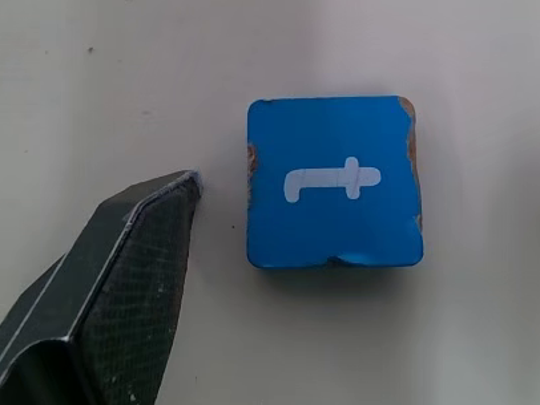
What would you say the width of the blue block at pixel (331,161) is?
30 mm
